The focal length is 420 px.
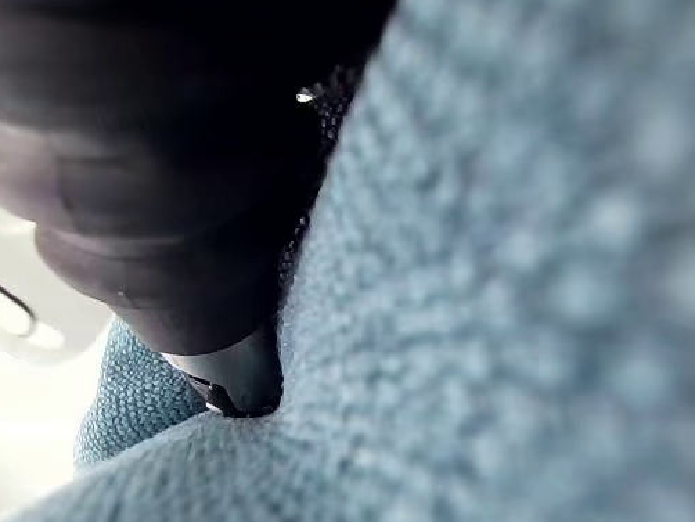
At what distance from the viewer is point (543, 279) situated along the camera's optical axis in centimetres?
2.9

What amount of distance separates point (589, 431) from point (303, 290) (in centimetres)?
3.2

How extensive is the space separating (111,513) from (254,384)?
0.034 meters

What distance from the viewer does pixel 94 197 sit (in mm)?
48

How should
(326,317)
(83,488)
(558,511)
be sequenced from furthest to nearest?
(83,488) > (326,317) > (558,511)

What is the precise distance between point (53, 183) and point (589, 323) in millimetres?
51

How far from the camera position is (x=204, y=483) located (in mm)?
72

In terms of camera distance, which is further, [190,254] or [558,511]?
[190,254]

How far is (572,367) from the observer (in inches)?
1.06

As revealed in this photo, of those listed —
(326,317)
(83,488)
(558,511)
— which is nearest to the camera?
(558,511)

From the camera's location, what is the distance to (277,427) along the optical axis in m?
0.059

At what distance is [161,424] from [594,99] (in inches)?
3.52

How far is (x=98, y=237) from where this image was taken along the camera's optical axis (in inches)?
2.58

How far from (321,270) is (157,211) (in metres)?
0.023

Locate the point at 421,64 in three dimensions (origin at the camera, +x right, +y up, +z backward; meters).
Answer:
(0.006, 0.017, -0.038)

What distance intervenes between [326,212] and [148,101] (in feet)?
0.064

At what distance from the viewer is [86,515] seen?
6.6cm

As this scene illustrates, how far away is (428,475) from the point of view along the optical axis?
31mm

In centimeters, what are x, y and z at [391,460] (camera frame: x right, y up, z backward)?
(0.4, -1.7, -3.4)

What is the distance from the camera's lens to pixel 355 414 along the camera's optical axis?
1.68 inches

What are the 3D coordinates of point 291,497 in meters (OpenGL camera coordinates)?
(-0.006, -0.024, -0.040)

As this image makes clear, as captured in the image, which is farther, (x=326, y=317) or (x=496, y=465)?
(x=326, y=317)

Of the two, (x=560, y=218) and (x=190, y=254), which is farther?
(x=190, y=254)
